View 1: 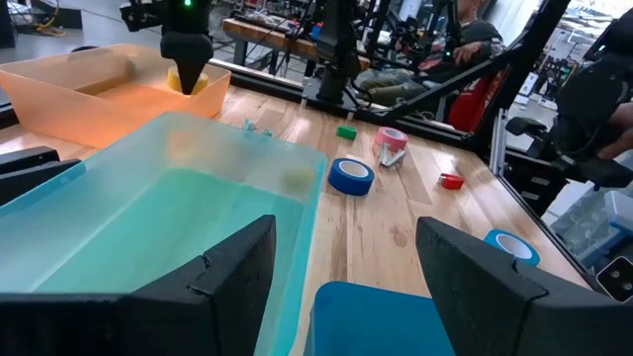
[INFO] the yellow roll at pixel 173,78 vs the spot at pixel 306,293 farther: the yellow roll at pixel 173,78
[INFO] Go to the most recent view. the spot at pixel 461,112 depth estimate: 198.5 cm
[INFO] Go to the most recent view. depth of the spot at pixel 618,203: 105.1 cm
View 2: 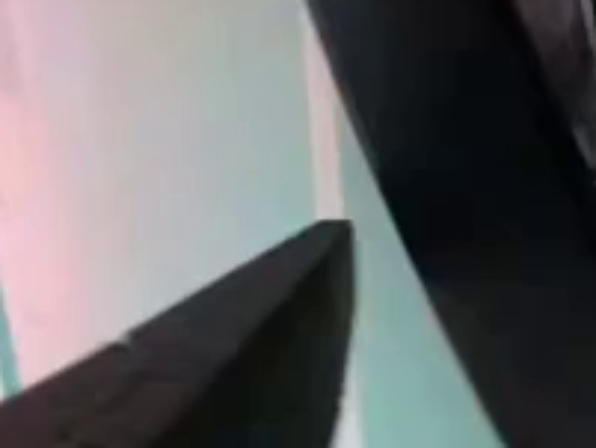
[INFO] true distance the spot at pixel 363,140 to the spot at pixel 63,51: 6.3 cm
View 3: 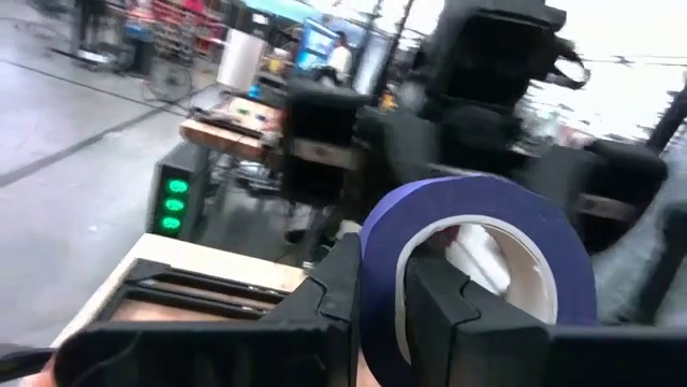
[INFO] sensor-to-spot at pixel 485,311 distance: 6.2 cm
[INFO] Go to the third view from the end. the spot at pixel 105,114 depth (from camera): 36.2 cm
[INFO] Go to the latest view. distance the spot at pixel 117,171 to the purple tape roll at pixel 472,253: 292.0 cm
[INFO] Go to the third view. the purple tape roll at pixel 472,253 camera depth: 10.1 cm
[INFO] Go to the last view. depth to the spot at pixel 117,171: 248.1 cm
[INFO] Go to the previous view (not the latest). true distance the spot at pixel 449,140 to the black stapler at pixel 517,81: 1.0 cm
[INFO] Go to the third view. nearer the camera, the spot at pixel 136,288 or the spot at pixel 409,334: the spot at pixel 409,334
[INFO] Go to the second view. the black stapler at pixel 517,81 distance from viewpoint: 9.6 cm
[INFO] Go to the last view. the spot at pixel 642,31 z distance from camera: 288.8 cm
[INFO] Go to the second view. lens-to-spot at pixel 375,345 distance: 15.1 cm
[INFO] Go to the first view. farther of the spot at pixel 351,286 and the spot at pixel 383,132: the spot at pixel 383,132
